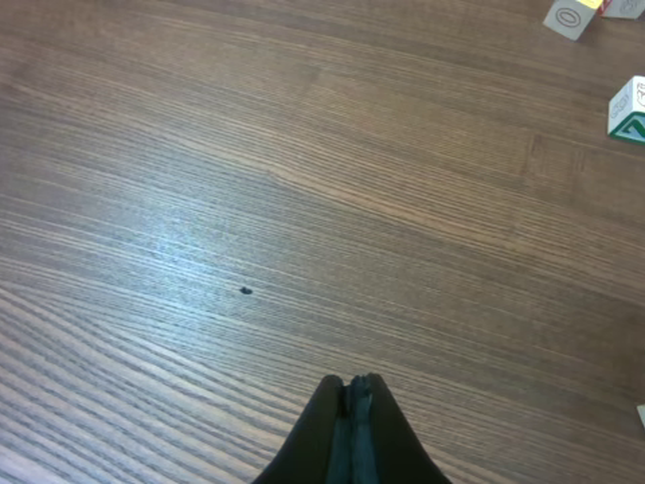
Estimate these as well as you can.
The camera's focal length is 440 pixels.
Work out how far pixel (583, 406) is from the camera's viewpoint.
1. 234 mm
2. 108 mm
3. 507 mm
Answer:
1
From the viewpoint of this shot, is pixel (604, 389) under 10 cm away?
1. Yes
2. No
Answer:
2
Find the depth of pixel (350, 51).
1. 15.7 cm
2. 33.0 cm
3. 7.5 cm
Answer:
2
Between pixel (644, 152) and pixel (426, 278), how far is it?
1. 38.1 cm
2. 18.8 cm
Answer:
2
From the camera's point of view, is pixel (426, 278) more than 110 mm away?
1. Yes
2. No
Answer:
1
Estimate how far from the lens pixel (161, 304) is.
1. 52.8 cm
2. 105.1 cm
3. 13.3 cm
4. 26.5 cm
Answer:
4
